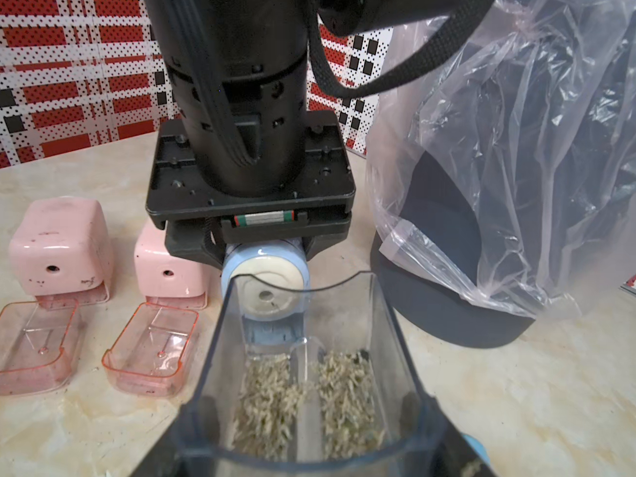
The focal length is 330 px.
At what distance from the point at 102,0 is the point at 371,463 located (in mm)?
629

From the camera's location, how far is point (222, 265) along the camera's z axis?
0.684 feet

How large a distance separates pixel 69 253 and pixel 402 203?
0.277 m

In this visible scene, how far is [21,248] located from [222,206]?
0.193m

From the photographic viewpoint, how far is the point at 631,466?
28.9cm

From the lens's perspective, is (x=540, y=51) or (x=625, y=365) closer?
(x=540, y=51)

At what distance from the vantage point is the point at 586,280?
0.770 ft

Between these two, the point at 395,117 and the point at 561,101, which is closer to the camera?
the point at 561,101

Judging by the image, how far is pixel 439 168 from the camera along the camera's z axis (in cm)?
25.1

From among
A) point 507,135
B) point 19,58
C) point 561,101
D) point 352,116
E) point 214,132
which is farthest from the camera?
point 352,116

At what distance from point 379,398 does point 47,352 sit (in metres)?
0.294

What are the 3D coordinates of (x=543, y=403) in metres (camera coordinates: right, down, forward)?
(0.210, 0.144, 0.317)

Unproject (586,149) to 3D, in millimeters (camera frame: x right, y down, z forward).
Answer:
(152, -47, 192)

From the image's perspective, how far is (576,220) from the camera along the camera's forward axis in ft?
0.698

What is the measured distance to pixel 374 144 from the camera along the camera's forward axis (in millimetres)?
307

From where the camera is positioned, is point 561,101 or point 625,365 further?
point 625,365

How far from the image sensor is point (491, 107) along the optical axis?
0.213m

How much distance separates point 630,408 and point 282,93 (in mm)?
431

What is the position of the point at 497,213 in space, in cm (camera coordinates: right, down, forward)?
(12.7, -1.6, 23.8)

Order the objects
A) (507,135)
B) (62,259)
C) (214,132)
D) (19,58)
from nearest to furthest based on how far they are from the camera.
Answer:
(214,132)
(507,135)
(62,259)
(19,58)

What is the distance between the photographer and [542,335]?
1.255ft

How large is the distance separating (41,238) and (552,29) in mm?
361

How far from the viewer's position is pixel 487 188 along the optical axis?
23.4 cm
